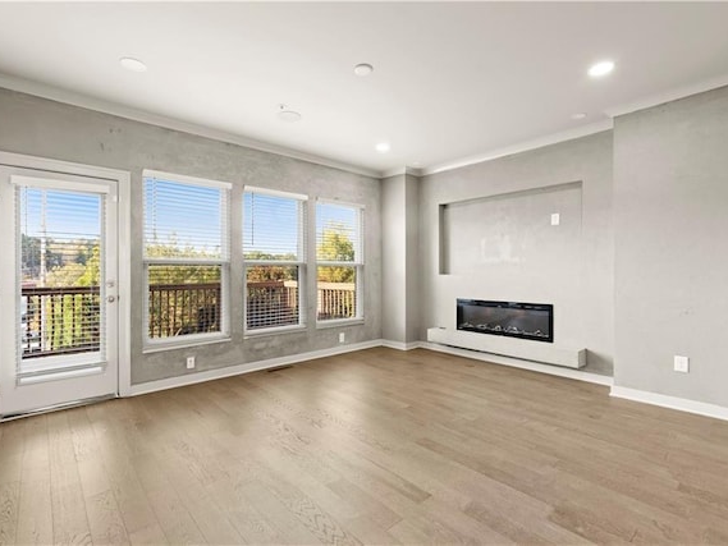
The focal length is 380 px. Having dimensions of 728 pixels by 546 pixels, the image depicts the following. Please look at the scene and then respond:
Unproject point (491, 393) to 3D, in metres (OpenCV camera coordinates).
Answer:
(1.25, 1.18, 3.81)

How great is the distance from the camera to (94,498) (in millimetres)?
1979

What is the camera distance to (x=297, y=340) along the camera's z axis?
5.05 m

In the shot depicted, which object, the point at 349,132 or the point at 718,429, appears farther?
the point at 349,132

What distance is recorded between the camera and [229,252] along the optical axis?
440 centimetres

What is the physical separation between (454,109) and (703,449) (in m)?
3.28

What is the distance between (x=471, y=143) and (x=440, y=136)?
501 millimetres

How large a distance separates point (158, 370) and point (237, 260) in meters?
1.43

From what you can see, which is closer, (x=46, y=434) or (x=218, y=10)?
(x=218, y=10)

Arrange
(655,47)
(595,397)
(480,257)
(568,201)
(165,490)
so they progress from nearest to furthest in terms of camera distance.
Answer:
(165,490) < (655,47) < (595,397) < (568,201) < (480,257)

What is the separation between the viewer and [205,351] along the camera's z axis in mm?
4163

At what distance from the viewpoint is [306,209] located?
17.1ft

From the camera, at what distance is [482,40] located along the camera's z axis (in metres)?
2.61

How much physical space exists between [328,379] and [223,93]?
9.91 feet

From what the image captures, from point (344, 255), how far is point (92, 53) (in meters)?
3.75

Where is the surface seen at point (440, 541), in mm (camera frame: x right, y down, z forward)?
(335, 1183, 1695)

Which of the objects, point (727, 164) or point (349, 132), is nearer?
point (727, 164)

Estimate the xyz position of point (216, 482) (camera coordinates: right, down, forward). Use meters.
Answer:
(-0.84, 1.19, 2.14)

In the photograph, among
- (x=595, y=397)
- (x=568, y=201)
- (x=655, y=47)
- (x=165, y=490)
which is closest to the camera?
(x=165, y=490)

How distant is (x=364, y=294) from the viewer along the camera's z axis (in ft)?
19.6

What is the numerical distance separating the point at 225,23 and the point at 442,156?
3.46 meters

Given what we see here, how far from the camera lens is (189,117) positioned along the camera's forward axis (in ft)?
12.5

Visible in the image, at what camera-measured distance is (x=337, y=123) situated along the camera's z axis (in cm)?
402
